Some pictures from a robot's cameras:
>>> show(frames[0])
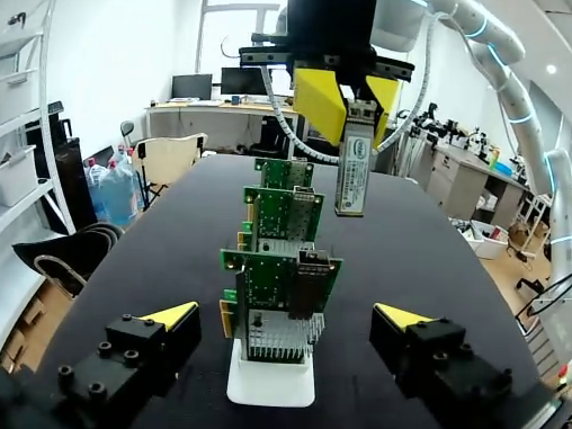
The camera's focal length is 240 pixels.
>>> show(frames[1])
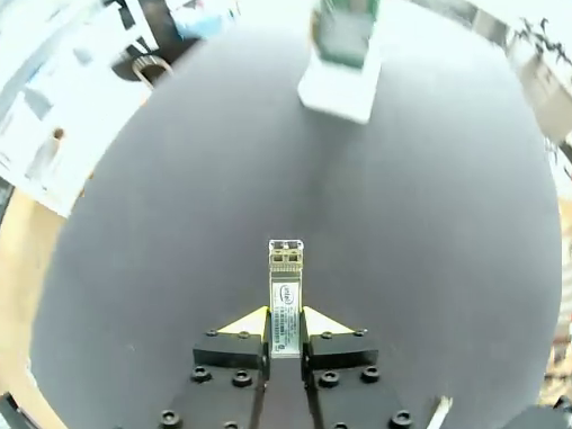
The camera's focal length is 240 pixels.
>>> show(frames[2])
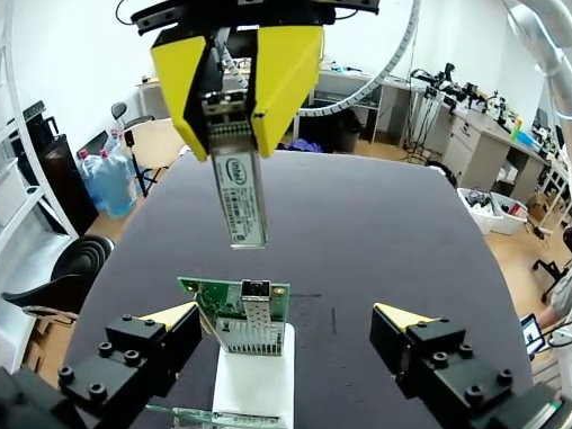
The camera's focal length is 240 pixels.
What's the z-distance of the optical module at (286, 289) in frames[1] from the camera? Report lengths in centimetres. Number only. 10.4
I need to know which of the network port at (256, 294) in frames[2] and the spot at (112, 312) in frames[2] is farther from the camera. spot at (112, 312) in frames[2]
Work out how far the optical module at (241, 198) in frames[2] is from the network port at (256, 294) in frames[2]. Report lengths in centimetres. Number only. 6.4
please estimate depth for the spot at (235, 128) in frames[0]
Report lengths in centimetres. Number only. 288.3
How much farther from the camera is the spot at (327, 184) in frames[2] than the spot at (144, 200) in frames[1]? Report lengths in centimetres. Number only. 24.8
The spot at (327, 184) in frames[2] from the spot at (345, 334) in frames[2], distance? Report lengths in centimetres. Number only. 29.8
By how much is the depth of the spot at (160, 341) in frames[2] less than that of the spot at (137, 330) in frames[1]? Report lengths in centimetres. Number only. 10.1
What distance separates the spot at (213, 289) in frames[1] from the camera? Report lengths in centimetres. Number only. 18.1
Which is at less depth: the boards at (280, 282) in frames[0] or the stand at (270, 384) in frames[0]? boards
